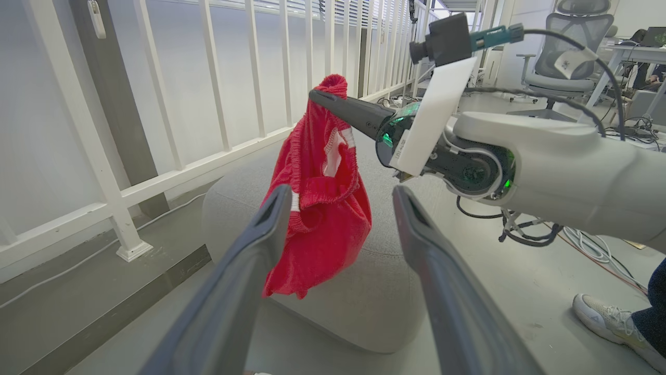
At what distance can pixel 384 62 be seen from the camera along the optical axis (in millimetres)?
2419

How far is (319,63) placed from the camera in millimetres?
1513

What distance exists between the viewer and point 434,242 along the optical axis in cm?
7.1

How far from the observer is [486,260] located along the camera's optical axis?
2.802 ft

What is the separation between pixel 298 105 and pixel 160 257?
0.973 meters

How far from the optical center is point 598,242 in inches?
36.69

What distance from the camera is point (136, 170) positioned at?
0.841 m

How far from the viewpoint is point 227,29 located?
3.451ft

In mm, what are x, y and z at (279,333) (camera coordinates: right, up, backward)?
(-126, -374, -612)

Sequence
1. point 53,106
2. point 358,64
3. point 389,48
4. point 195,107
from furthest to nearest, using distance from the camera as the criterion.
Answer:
point 389,48 > point 358,64 > point 195,107 > point 53,106

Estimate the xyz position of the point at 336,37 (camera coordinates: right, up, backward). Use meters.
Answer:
(0.032, 0.915, -1.610)

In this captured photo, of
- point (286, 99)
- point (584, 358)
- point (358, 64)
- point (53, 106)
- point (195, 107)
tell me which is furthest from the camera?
point (358, 64)

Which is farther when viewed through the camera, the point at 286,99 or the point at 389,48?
the point at 389,48

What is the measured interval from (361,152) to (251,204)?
0.314 m

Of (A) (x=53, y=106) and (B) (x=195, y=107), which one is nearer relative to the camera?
(A) (x=53, y=106)

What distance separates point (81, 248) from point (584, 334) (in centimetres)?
144.0

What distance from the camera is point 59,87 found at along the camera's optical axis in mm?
495

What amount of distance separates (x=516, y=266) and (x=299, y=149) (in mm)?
958

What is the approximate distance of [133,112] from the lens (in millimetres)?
790

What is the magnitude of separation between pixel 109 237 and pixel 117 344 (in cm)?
35.5

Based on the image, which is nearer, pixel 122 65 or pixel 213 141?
pixel 122 65

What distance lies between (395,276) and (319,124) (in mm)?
316

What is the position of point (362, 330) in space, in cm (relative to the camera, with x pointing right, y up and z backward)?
(5.7, -27.7, -45.9)
